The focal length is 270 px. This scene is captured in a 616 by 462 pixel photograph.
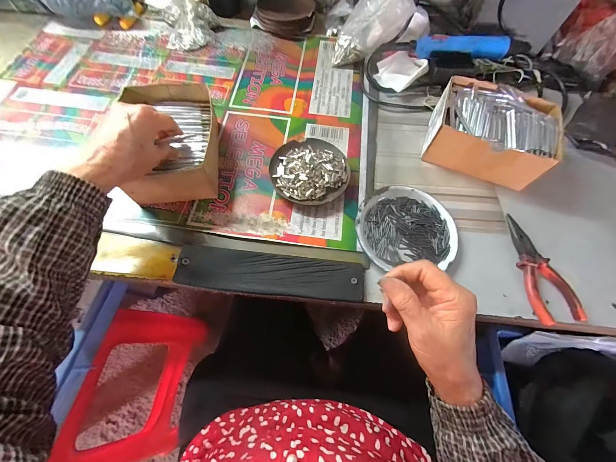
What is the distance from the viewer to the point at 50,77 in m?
0.46

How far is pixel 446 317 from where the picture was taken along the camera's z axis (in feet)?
0.75

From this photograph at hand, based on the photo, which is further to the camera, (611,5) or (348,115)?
(611,5)

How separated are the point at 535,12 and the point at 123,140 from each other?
2.366ft

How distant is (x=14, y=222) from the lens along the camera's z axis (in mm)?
207

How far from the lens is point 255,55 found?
0.51m

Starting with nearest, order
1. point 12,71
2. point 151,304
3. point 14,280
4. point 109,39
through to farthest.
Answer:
point 14,280, point 12,71, point 109,39, point 151,304

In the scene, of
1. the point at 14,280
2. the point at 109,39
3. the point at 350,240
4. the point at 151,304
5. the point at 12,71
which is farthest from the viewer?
the point at 151,304

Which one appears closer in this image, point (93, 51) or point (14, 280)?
point (14, 280)

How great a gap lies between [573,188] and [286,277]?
19.44 inches

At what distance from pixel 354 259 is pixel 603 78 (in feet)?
2.06

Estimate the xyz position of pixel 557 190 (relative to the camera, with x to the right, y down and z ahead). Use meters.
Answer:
(0.416, -0.068, 0.442)

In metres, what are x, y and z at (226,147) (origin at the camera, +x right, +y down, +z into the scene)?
(-0.128, -0.131, 0.415)

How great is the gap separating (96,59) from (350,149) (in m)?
0.49

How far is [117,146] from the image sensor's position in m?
0.26

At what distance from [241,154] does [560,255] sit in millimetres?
500

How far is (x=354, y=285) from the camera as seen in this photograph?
1.068 feet

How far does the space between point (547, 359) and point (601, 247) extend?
18.4 cm

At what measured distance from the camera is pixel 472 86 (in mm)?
408

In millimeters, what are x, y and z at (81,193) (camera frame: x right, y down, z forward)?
(-203, -33, 238)

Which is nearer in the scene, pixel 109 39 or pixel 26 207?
pixel 26 207

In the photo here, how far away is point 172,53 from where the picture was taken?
503 millimetres

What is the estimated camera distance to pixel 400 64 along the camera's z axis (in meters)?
0.49
